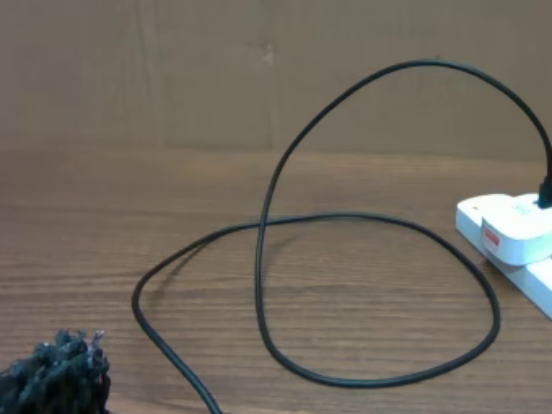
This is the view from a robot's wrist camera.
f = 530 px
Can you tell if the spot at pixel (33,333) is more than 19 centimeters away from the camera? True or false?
True.
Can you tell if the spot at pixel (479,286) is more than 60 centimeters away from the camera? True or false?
False.
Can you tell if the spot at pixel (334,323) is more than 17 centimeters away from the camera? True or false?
True.
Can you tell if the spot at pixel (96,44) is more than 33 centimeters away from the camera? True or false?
True.
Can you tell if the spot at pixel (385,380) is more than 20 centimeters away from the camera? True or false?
True.
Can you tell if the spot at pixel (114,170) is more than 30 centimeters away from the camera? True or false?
True.
